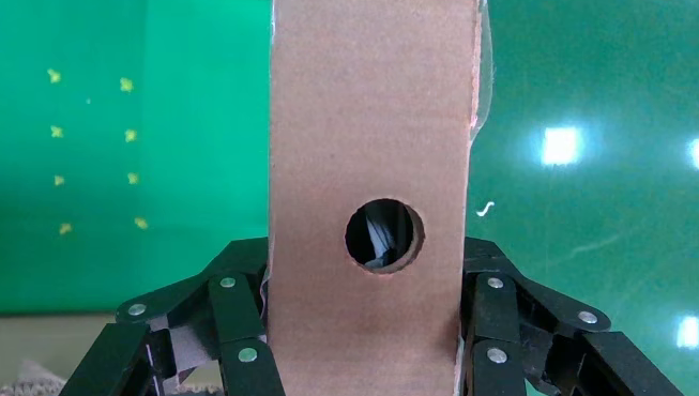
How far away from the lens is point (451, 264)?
12.1 cm

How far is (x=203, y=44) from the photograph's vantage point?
0.482m

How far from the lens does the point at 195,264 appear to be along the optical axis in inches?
19.28

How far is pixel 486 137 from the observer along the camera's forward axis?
1.873 ft

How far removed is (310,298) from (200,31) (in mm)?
436

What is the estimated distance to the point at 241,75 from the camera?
0.493m

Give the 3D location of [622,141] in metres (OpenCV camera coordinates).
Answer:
(0.357, -0.073, 0.620)

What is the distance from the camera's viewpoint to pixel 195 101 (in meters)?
0.482

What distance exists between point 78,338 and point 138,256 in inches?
3.79

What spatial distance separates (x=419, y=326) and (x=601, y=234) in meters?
0.588

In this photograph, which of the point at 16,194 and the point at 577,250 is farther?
the point at 577,250

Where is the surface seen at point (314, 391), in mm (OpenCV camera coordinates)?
(-9, 51, 121)

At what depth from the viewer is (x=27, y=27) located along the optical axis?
43.8cm

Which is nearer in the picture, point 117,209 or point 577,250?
point 117,209

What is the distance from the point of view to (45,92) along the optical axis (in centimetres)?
44.4

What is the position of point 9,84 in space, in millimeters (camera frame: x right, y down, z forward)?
(-325, -109, 436)

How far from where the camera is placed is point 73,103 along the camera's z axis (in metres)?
0.451

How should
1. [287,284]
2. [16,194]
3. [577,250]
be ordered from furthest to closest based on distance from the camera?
[577,250], [16,194], [287,284]

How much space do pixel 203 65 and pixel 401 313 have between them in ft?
1.415

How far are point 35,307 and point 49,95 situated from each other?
21.1 centimetres

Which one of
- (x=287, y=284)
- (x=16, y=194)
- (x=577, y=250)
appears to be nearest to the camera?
(x=287, y=284)

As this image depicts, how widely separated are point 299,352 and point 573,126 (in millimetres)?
579

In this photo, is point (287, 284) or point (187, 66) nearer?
point (287, 284)
